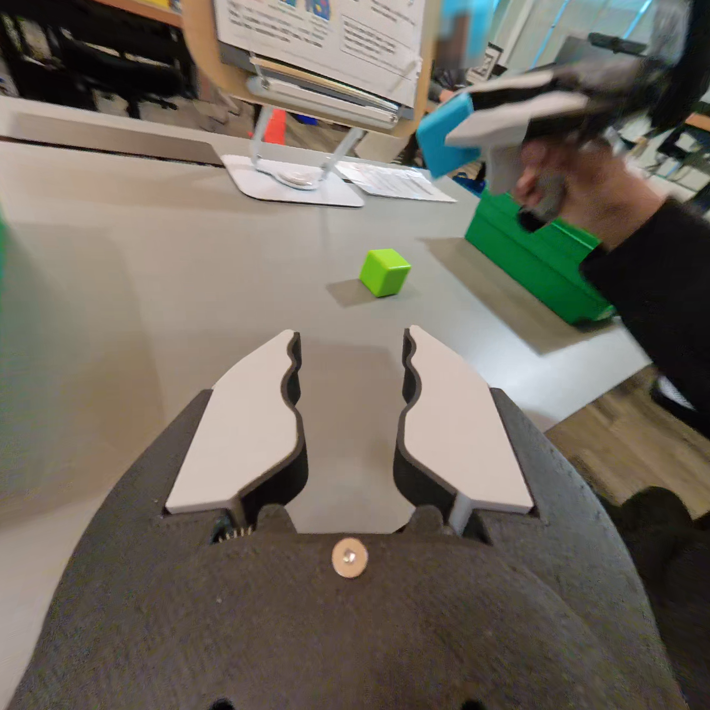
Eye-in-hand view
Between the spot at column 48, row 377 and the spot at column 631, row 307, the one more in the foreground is the spot at column 48, row 377.
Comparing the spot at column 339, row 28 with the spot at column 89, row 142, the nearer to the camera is the spot at column 339, row 28.
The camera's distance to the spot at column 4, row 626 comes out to 4.9 inches.
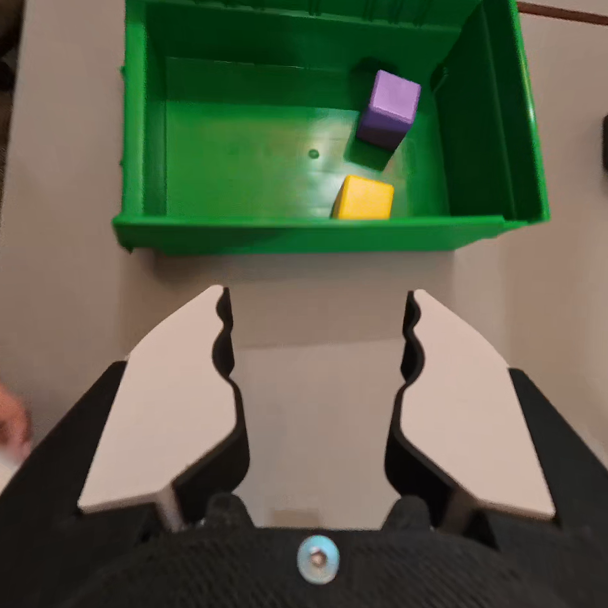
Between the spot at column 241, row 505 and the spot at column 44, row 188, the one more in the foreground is the spot at column 241, row 505.
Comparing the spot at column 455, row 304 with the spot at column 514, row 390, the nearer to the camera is the spot at column 514, row 390.
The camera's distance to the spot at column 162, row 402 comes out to 3.2 inches.
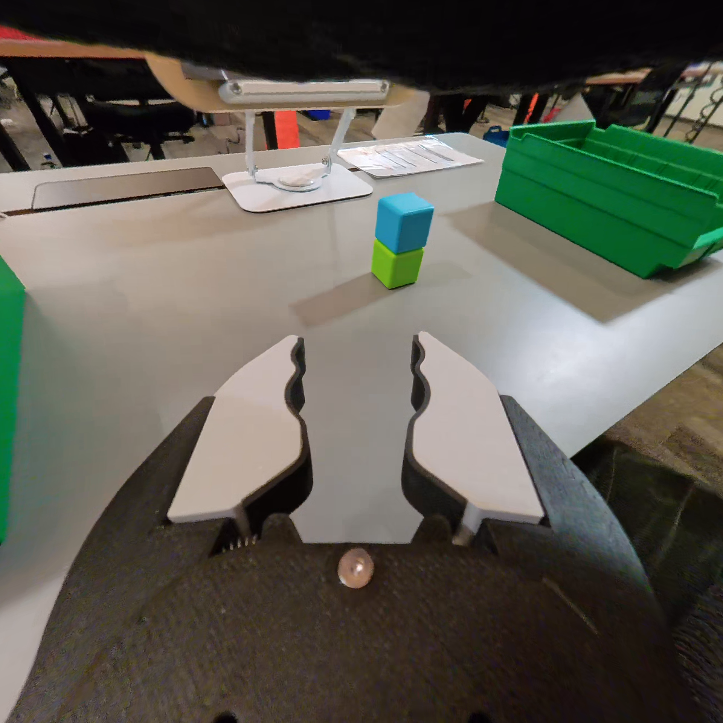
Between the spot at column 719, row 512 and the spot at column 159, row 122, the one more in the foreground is the spot at column 719, row 512.
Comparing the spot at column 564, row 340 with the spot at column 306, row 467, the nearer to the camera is the spot at column 306, row 467.
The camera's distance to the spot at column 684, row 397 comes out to 46.2 inches.
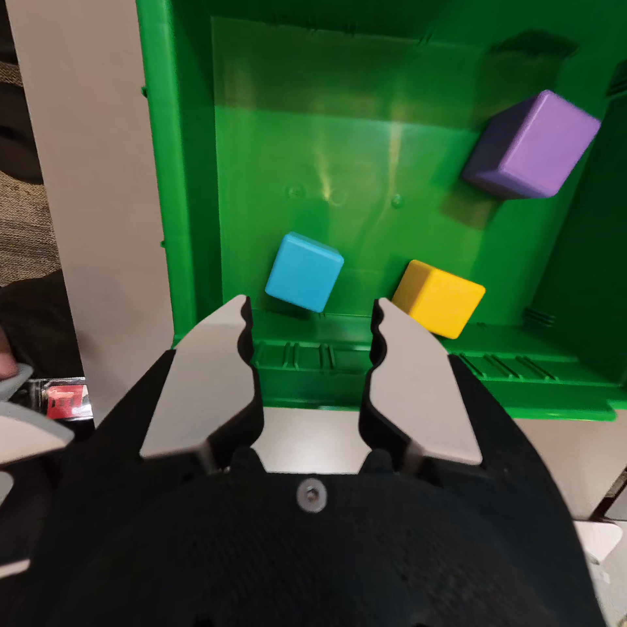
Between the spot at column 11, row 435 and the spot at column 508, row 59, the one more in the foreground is the spot at column 11, row 435.
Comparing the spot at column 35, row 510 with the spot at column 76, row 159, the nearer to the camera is the spot at column 76, row 159.
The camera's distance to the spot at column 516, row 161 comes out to 5.9 inches.
